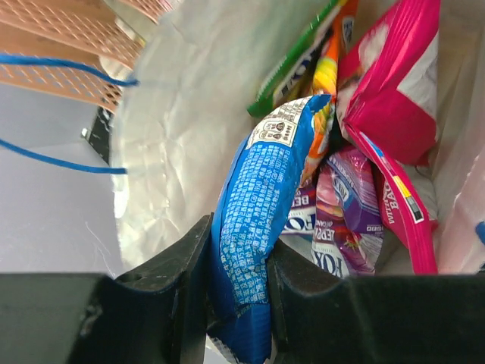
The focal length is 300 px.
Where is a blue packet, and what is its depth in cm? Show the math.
Position in the image: (261, 183)
Edges: (215, 213), (282, 228)
Size in the image = √((282 − 215)² + (228 − 213)²) = 69 px
True size ≈ 2.5 cm
Distance = focal length × true size / size in the image = 300 × 2.5 / 69 = 10.9 cm
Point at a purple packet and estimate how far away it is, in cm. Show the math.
Position in the image: (352, 180)
Edges: (345, 147), (366, 233)
Size in the image = √((366 − 345)² + (233 − 147)²) = 89 px
True size ≈ 6.9 cm
Distance = focal length × true size / size in the image = 300 × 6.9 / 89 = 23.3 cm
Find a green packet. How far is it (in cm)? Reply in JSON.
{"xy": [290, 68], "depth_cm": 25.2}
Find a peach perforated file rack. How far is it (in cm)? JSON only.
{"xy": [66, 83], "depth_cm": 46.1}
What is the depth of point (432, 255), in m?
0.15
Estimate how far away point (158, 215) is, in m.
0.27
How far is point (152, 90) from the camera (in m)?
0.23
